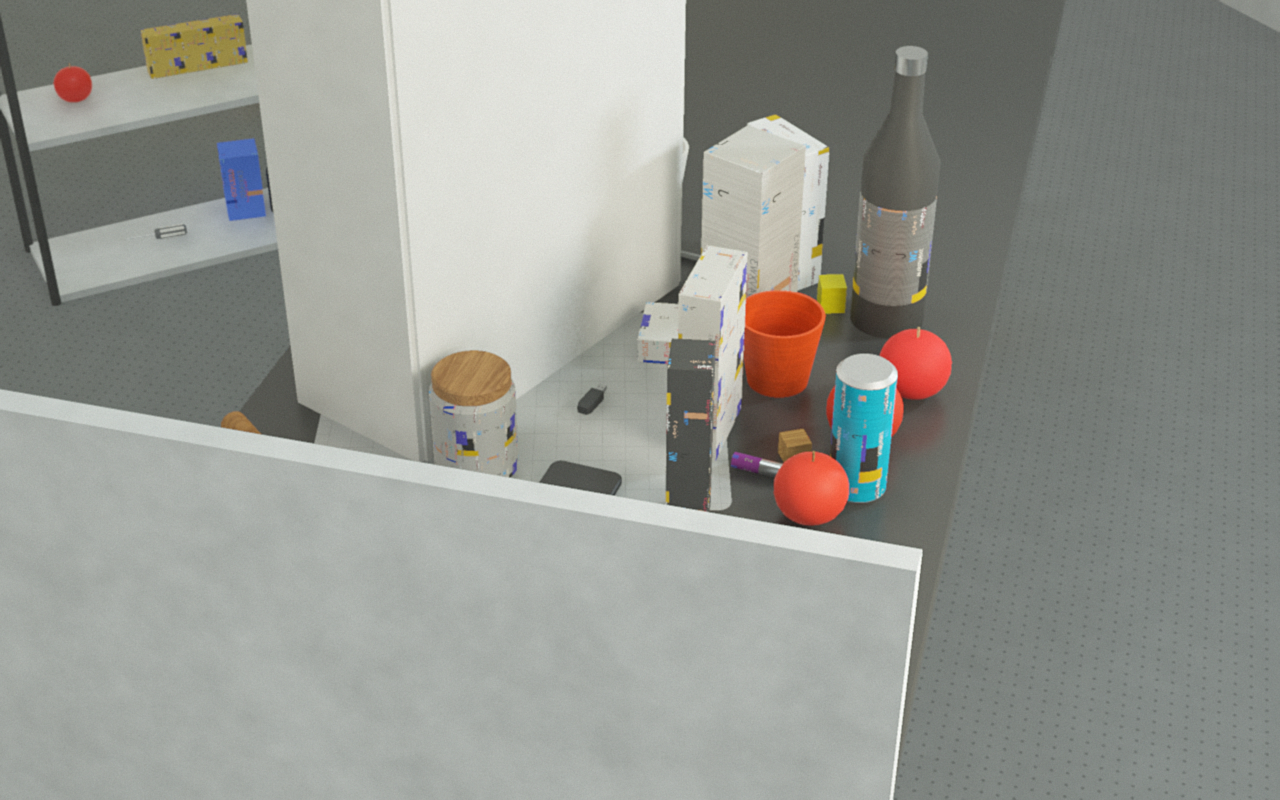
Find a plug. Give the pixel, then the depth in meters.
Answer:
[591, 399], 1.795 meters

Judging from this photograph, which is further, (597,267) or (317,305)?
(597,267)

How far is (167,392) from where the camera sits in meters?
3.099

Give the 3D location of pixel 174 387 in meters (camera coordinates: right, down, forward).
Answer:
(-0.783, -0.021, 3.111)

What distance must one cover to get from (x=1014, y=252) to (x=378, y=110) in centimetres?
215.7

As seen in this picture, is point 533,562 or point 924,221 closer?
point 533,562

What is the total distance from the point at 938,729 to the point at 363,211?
4.046ft

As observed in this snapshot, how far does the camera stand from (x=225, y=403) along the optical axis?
3.074 metres

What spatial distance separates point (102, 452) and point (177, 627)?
15.0cm

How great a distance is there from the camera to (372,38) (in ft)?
4.887

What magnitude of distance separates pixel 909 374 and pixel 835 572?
0.703 m

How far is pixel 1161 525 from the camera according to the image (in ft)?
9.252

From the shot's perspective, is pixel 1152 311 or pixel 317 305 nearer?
pixel 317 305

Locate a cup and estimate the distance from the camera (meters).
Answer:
(780, 341), 1.766 meters

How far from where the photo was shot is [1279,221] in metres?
3.575

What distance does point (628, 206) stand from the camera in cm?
185.2

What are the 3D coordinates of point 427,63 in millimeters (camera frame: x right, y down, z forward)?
(-176, -278, 1529)

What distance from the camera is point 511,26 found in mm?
1600

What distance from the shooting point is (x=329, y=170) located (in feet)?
5.268
